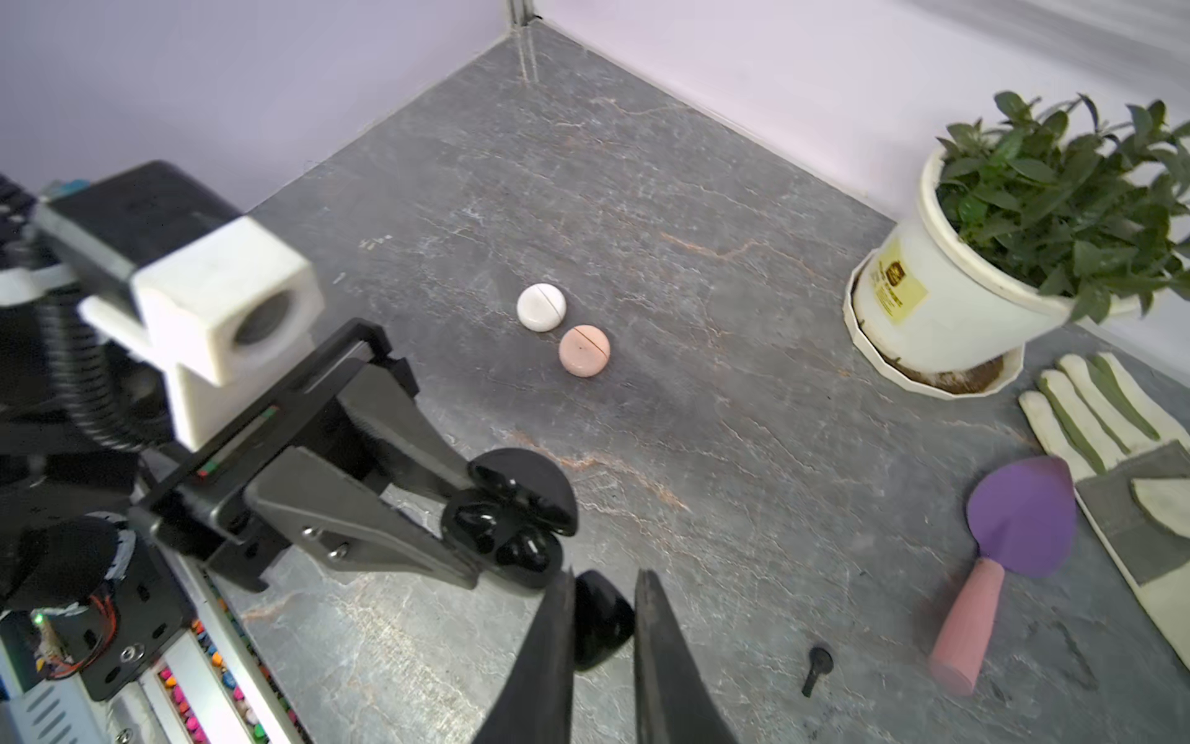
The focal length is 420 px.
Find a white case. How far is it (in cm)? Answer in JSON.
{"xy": [541, 307], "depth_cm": 42.2}
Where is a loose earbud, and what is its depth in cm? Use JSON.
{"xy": [819, 667], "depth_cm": 30.7}
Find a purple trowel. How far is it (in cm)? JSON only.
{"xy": [1020, 515], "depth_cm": 34.7}
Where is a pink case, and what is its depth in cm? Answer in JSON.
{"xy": [584, 349], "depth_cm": 40.2}
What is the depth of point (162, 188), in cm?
10.7
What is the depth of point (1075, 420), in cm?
37.5
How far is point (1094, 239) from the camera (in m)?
0.264
